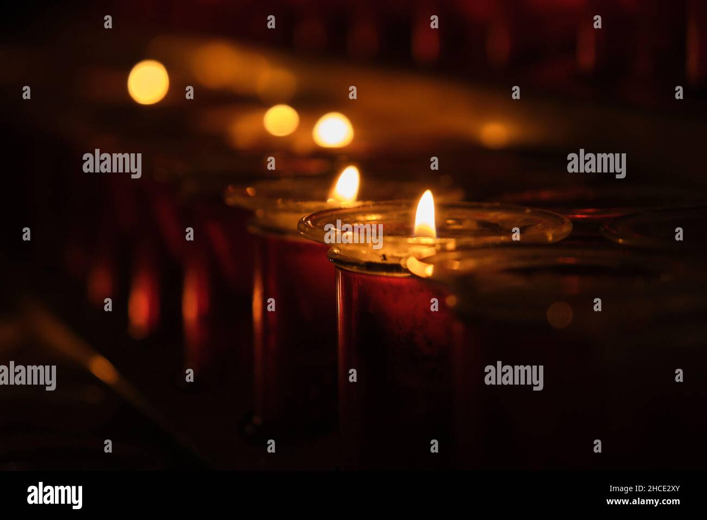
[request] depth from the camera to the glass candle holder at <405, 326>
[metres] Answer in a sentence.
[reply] The glass candle holder at <405, 326> lies at roughly 0.334 metres from the camera.
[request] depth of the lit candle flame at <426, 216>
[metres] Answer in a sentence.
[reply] The lit candle flame at <426, 216> lies at roughly 0.347 metres from the camera.
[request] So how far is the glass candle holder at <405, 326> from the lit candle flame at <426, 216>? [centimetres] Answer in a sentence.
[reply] The Euclidean distance from the glass candle holder at <405, 326> to the lit candle flame at <426, 216> measures 3.3 centimetres.
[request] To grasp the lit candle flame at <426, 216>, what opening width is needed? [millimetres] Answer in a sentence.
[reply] The width of the lit candle flame at <426, 216> is 5 millimetres.
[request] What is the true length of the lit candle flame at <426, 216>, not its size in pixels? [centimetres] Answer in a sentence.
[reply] In real life, the lit candle flame at <426, 216> is about 1.3 centimetres long.
